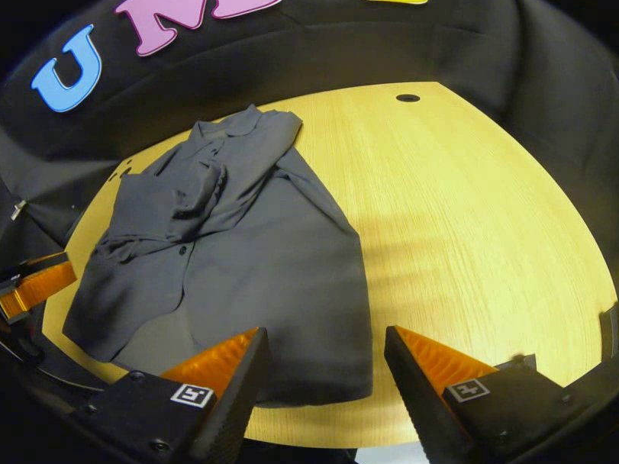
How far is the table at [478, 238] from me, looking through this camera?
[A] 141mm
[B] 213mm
[B]
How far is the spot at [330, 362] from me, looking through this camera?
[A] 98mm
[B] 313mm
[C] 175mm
[C]
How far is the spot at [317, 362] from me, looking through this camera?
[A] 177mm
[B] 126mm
[A]
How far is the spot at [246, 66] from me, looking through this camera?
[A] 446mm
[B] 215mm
[A]
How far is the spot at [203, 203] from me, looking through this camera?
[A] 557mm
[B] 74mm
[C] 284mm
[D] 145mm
[C]
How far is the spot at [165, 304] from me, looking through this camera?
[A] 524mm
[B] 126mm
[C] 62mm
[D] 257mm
[D]
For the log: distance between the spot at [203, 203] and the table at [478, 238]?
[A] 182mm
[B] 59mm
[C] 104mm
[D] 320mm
[D]
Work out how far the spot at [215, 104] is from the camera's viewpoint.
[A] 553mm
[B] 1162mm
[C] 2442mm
[A]
